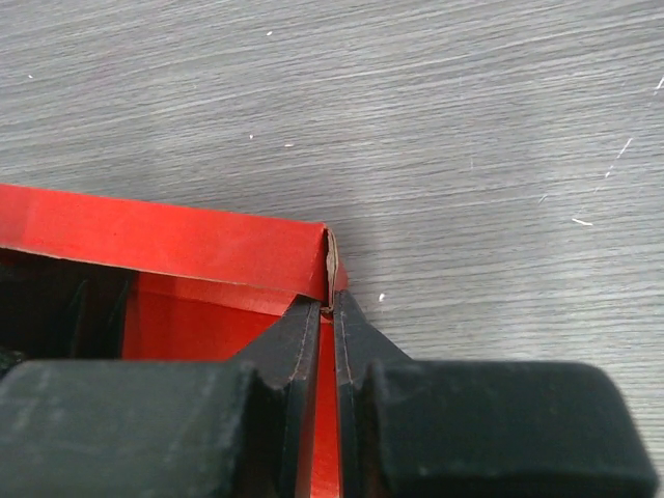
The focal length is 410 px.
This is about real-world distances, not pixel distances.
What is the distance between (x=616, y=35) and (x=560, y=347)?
0.143 metres

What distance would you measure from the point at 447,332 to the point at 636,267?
0.085m

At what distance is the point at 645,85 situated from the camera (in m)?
0.179

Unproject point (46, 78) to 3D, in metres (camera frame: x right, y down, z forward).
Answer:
(-0.174, -0.103, 0.243)

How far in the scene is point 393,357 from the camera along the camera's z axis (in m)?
0.084

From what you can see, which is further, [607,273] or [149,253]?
[607,273]

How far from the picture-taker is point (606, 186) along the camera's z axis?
0.178m

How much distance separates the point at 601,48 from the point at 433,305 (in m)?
0.140

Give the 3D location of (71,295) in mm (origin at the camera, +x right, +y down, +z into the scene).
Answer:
(-103, 18, 158)

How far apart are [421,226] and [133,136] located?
0.167 metres

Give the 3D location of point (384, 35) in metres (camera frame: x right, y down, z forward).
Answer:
(0.026, -0.108, 0.204)

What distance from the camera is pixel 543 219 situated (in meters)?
0.182

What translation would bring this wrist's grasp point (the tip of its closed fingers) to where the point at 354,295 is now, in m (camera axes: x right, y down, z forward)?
(0.013, 0.004, 0.046)

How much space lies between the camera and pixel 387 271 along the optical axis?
0.194 m

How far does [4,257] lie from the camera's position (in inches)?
5.57

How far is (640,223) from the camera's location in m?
0.174

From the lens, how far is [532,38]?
0.623 ft

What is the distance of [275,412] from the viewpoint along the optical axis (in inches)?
1.99

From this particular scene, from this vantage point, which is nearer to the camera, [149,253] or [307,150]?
[149,253]

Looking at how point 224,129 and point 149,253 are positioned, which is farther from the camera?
point 224,129

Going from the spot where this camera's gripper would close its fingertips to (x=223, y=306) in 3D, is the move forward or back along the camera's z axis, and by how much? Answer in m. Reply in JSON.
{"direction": "forward", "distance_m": 0.043}

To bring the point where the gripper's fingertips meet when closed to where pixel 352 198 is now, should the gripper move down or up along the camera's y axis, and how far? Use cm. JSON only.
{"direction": "up", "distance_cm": 4.3}

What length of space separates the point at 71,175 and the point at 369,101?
176 mm

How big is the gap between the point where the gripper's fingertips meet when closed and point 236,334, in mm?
61

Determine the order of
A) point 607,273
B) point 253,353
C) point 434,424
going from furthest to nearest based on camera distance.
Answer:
point 607,273, point 253,353, point 434,424

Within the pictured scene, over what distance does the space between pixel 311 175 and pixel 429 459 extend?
0.183 m

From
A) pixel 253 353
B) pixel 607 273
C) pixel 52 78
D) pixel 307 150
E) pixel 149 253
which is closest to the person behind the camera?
pixel 253 353
